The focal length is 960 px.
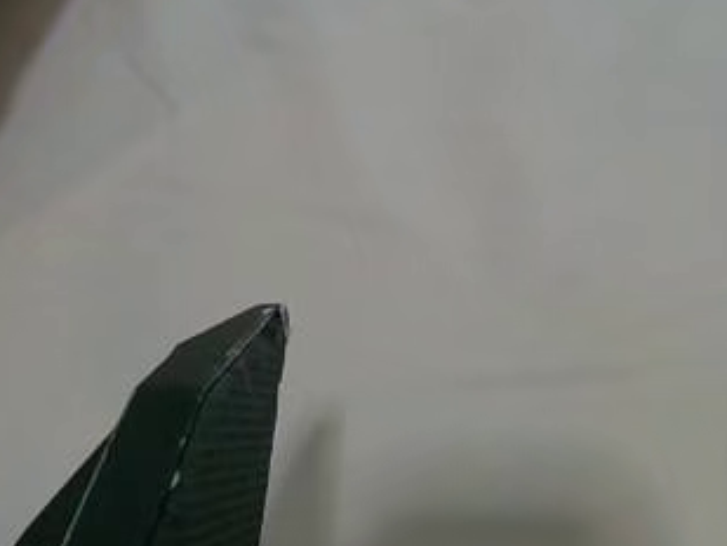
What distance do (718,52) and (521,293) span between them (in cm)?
6.6

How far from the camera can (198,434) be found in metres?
0.086

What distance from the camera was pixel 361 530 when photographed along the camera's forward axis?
0.154 m

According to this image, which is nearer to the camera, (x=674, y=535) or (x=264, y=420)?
(x=264, y=420)

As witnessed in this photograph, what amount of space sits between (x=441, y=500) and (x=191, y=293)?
0.067 m

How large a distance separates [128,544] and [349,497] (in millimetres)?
84

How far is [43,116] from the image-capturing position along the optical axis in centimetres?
23.3

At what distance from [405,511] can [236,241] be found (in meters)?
0.068

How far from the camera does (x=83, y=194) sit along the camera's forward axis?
0.215m

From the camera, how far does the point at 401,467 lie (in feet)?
0.514

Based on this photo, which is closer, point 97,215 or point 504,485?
point 504,485

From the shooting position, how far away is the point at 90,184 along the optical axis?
215mm

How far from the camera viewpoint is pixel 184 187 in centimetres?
20.6

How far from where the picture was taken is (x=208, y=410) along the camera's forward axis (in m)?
0.088

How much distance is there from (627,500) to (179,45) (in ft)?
0.499

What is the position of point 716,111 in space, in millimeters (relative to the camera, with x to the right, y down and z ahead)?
(67, -31, 173)

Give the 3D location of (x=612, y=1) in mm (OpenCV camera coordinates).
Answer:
(54, -59, 197)

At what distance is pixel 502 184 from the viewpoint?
0.180 meters

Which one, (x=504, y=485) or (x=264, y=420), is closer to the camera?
(x=264, y=420)

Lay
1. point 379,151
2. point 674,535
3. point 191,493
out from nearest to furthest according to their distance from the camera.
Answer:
point 191,493, point 674,535, point 379,151

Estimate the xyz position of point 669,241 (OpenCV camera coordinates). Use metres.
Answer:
(0.054, -0.006, 0.162)

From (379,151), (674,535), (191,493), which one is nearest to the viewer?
(191,493)

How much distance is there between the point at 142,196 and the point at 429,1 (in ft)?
0.252
